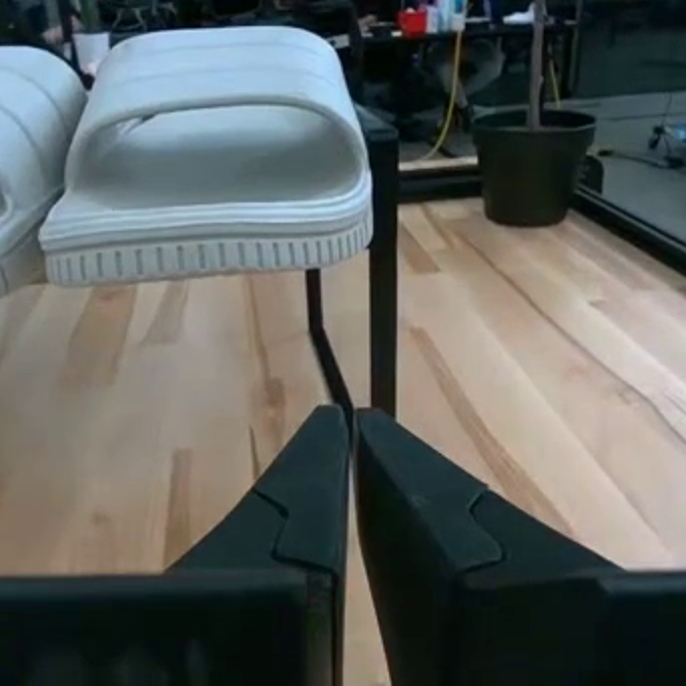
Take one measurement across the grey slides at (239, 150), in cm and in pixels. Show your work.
Physical size: about 9.3 cm
Endpoints: (66, 161), (364, 143)
Apparent size = sqrt((364 - 66)^2 + (161 - 143)^2) = 299 px
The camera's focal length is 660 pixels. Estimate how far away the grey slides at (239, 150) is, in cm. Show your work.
Depth = focal length * physical size / apparent size = 660 * 9.3 / 299 = 20.5 cm
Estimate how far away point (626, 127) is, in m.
4.799
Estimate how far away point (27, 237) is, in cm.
19.1
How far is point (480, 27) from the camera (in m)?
4.524
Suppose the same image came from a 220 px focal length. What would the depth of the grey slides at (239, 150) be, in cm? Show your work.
Depth = focal length * physical size / apparent size = 220 * 9.3 / 299 = 6.8 cm
